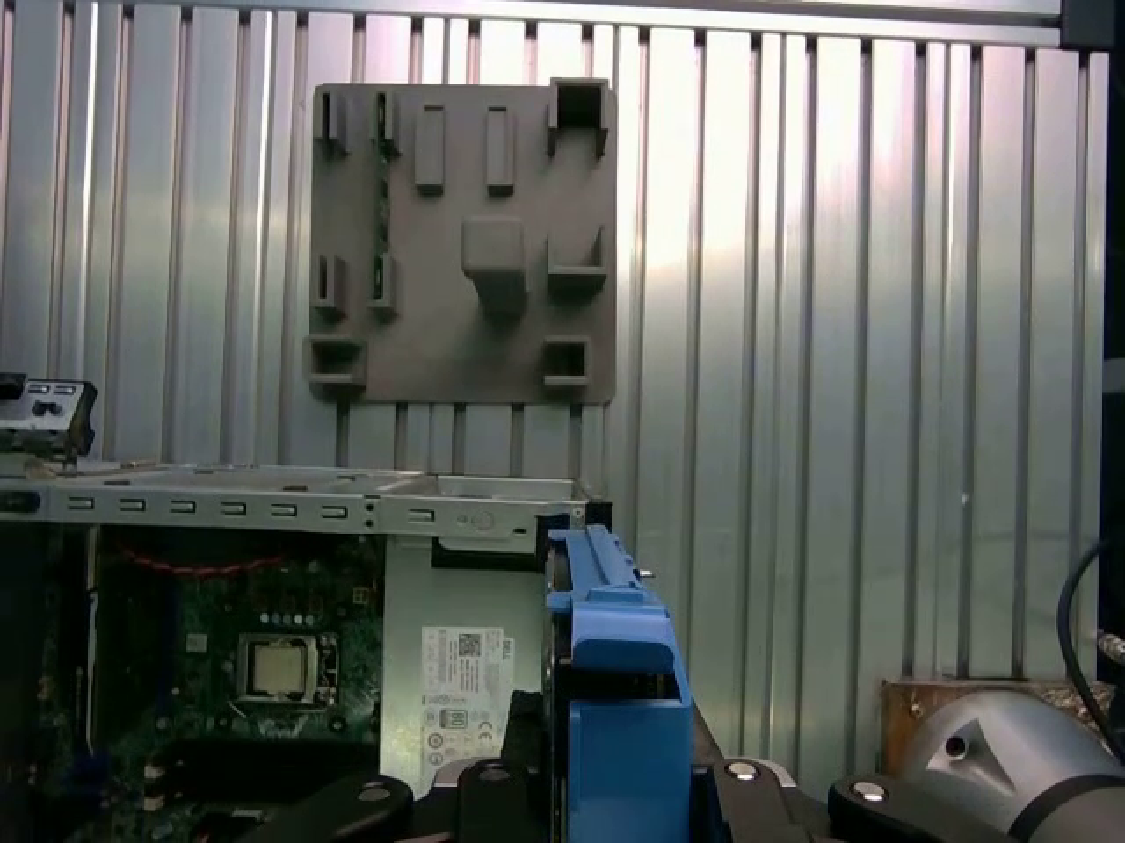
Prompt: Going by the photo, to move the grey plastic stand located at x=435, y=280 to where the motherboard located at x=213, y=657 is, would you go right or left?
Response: left

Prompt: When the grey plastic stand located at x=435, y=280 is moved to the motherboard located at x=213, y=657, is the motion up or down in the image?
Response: down

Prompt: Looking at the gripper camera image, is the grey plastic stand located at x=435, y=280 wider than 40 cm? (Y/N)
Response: N

